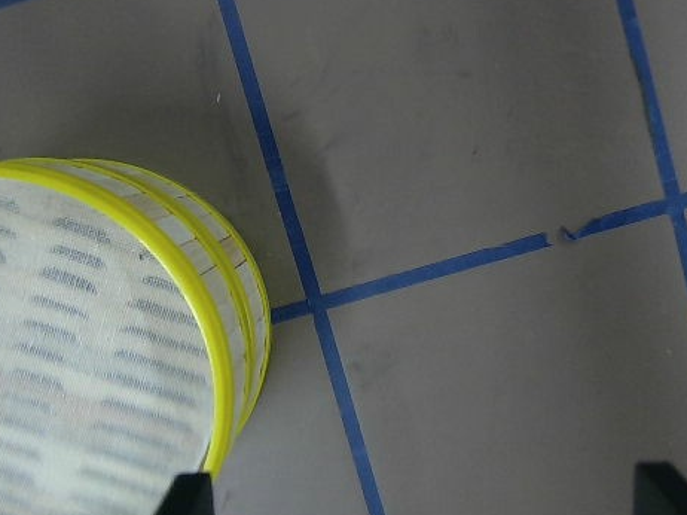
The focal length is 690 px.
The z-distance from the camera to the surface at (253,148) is 0.432m.
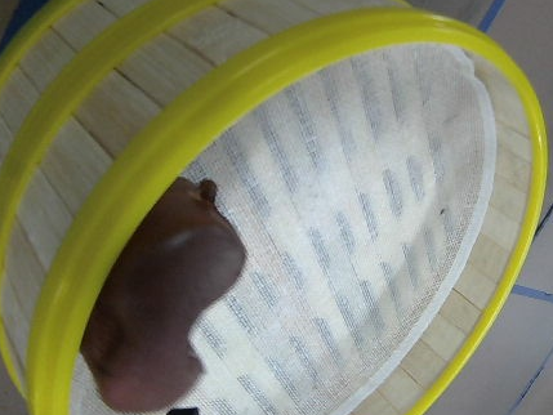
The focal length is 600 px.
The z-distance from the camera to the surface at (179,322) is 0.177m.
